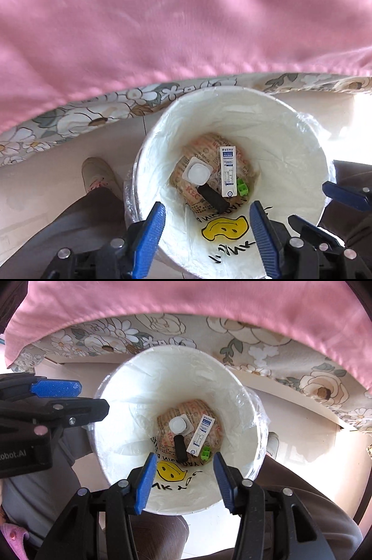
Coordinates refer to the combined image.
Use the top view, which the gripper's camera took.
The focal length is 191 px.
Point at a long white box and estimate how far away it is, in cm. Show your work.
Location: (227, 170)
Edges: (227, 146), (229, 197)
Size in pixels = sqrt((229 - 227)^2 + (197 - 146)^2) = 51 px
Actual size: about 11.9 cm
Distance = focal length * actual size / size in pixels = 191 * 11.9 / 51 = 44.6 cm
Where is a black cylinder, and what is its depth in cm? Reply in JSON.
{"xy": [213, 200], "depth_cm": 43.8}
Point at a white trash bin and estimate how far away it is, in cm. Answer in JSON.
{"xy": [285, 145], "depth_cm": 27.0}
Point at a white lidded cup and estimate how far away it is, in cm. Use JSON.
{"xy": [197, 174], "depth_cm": 41.8}
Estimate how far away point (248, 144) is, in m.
0.401
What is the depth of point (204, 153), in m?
0.467
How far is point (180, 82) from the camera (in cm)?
17.7
